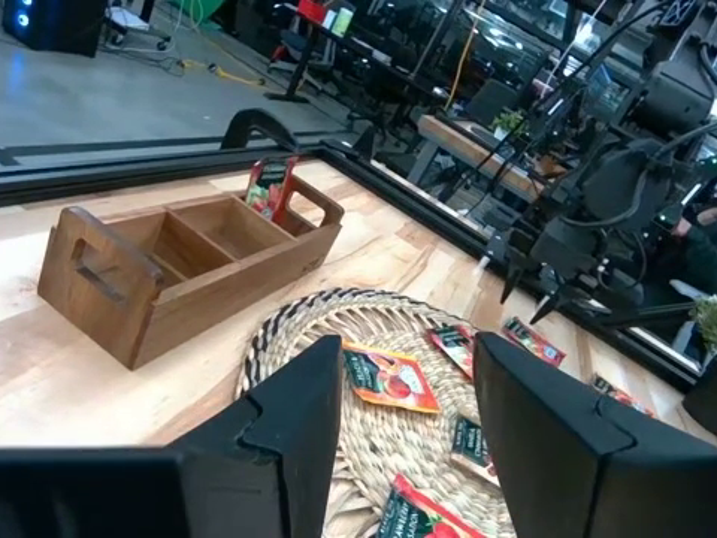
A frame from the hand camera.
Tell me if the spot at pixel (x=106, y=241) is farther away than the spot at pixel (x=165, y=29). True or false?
False

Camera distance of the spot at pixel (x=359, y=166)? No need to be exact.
I'd say 81 cm.

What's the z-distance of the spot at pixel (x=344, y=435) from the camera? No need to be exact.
Estimated at 31 cm.

